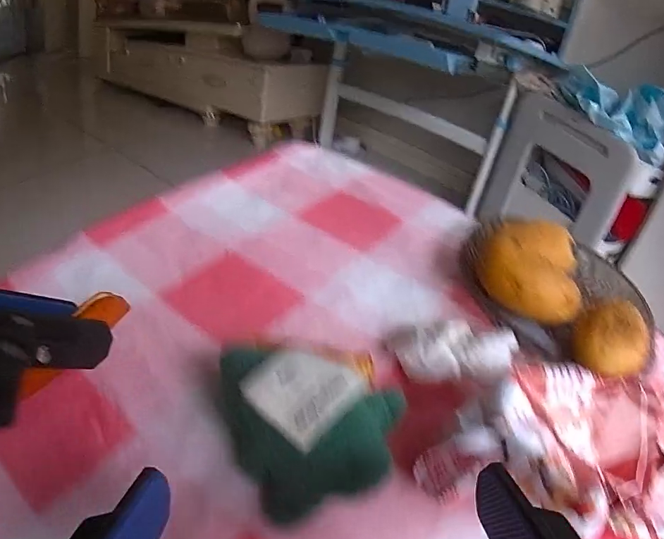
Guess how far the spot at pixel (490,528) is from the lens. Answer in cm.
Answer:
approximately 9.0 cm
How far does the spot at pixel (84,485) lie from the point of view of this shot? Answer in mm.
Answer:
approximately 123 mm
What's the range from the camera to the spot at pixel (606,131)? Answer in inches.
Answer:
approximately 31.6 in
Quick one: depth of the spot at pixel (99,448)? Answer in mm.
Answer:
approximately 137 mm
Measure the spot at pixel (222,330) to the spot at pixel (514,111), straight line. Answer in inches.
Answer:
approximately 42.4 in
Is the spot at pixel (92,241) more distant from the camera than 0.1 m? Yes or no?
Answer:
yes
